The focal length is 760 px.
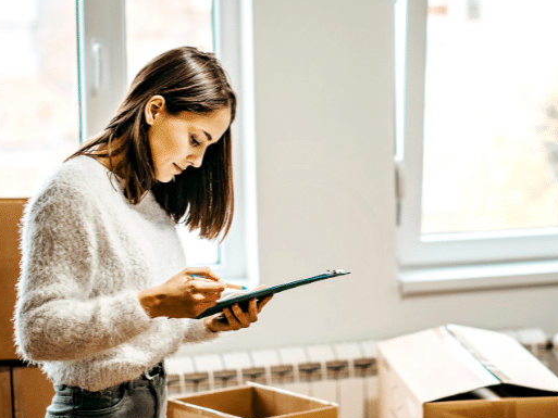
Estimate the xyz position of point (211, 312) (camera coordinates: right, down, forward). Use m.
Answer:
(-0.11, 0.17, 1.23)

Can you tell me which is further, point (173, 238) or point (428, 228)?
point (428, 228)

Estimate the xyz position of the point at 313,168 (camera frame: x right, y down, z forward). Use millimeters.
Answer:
(103, -118, 2243)

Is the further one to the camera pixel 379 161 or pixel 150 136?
pixel 379 161

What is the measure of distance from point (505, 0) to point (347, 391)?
1359 millimetres

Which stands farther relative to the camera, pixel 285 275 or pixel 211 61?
pixel 285 275

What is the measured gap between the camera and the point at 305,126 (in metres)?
2.23

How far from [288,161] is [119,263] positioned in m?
1.13

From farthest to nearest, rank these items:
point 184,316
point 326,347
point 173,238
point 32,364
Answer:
1. point 326,347
2. point 32,364
3. point 173,238
4. point 184,316

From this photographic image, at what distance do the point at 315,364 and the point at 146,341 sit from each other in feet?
3.43

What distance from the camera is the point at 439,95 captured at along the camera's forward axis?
8.18 feet

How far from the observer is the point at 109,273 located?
114 cm

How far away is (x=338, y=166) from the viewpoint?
2.26m

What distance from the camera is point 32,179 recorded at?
2.23 m

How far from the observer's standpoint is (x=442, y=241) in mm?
2490

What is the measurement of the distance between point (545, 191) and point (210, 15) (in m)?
1.25

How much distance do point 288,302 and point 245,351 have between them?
0.63 ft

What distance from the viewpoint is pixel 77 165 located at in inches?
45.3

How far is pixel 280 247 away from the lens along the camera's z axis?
7.29 ft

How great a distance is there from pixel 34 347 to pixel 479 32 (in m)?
1.90

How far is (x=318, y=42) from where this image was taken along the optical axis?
2.23 m

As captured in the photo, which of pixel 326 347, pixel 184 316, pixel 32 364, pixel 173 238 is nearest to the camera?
pixel 184 316

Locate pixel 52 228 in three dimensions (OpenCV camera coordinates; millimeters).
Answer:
(-320, 28, 1082)
